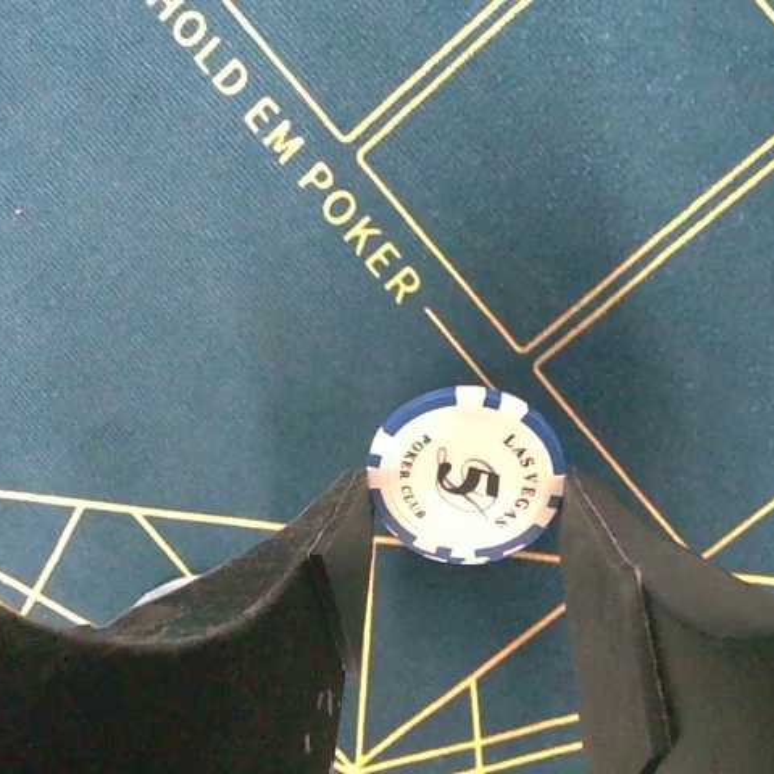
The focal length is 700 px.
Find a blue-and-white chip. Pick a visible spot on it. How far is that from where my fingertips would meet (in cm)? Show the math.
Where the fingertips would meet: at (469, 483), depth ≈ 14.9 cm
Blue-and-white chip: at (465, 455), depth ≈ 13.8 cm
Ahead = object depth - fingertip depth = 13.8 - 14.9 = -1.1 cm
Right of the fingertips ≈ -0.1 cm
Down from the fingertips ≈ -0.7 cm
Straight-line distance = √(ahead² + right² + down²) = √((-1.1)² + (-0.1)² + (-0.7)²) = 1.3 cm
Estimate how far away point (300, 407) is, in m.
0.166
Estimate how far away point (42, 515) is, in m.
0.175
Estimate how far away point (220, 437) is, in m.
0.169
